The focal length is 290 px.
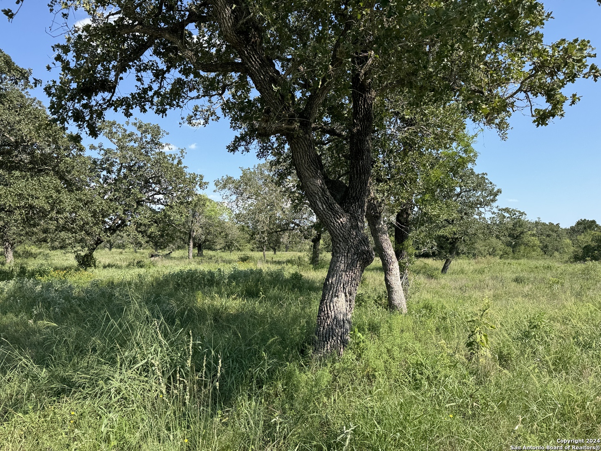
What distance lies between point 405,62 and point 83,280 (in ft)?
42.5

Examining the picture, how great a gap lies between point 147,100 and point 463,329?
26.4ft

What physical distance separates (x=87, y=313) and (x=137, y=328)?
342 centimetres

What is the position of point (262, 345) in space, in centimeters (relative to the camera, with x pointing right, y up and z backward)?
(-60, -187, -459)

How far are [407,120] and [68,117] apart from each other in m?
7.64

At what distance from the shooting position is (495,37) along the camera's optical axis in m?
2.70

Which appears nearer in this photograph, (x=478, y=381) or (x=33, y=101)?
(x=478, y=381)

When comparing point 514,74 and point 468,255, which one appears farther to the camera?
point 468,255

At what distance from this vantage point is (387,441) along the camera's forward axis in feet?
8.82

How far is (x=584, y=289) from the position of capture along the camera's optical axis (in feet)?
33.4

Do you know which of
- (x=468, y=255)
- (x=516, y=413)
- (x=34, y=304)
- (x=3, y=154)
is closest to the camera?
(x=516, y=413)

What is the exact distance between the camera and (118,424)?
2.87 metres

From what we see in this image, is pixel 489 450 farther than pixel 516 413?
No

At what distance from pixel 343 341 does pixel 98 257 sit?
106ft

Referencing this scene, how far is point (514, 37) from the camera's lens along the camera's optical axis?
98.2 inches

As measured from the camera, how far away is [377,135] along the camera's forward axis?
765 cm

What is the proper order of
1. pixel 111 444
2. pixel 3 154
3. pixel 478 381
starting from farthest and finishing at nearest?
pixel 3 154
pixel 478 381
pixel 111 444

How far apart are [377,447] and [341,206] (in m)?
3.38

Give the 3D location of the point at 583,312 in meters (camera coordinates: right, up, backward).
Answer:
(6.78, -2.09, -7.04)

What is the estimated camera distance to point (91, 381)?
3.47 metres

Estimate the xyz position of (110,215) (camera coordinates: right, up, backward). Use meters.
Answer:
(-10.28, 0.53, -15.91)

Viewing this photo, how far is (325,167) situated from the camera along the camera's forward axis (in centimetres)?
889

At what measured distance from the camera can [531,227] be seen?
1811 inches
